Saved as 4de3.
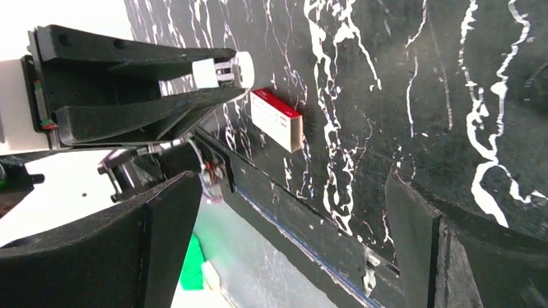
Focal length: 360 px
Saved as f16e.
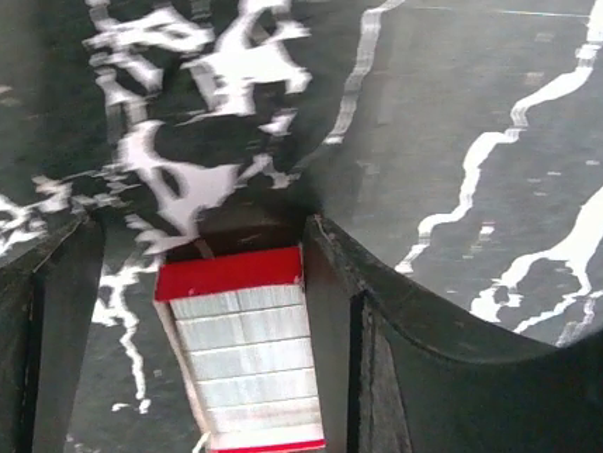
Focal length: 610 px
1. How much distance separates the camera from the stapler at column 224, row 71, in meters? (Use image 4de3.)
0.262 metres
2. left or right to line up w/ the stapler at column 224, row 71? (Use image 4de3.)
left
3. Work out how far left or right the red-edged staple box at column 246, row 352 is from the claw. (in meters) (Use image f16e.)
0.012 metres right
